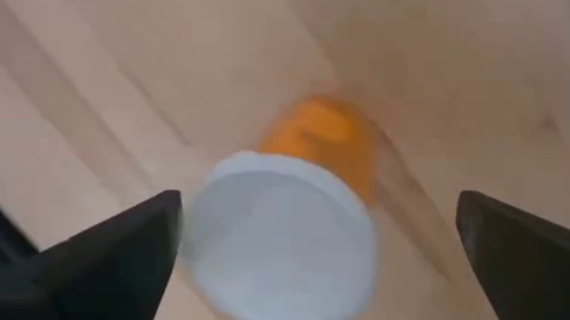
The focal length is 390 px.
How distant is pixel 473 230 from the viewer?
104 millimetres

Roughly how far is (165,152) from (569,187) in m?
0.148

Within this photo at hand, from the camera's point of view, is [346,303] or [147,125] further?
[147,125]

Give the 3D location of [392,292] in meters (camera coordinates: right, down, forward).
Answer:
(0.044, 0.054, 0.163)

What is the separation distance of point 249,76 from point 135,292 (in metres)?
0.083

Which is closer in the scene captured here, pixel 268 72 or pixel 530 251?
pixel 530 251

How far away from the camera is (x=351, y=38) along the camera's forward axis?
12.6cm

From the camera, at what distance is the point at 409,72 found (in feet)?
0.412

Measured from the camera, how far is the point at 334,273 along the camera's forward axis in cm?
9.2

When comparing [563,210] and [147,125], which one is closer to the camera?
[563,210]

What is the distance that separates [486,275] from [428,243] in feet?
0.167

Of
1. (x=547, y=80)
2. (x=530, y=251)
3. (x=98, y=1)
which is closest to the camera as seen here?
(x=530, y=251)

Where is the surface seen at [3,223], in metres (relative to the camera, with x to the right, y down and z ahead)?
(-0.148, 0.033, 0.210)

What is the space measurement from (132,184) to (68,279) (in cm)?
11.7

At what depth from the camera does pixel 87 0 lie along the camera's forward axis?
145mm

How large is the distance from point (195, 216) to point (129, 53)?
86 mm

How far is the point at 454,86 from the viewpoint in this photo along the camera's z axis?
12.4 cm

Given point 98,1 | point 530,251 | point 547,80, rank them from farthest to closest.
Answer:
point 98,1 → point 547,80 → point 530,251

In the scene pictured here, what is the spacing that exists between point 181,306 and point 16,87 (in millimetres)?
127

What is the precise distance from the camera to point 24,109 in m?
0.176

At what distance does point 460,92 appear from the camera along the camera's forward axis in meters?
0.124

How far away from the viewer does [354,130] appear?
0.421 ft

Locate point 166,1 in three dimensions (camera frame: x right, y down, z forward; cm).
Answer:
(-4.2, -5.6, 13.7)
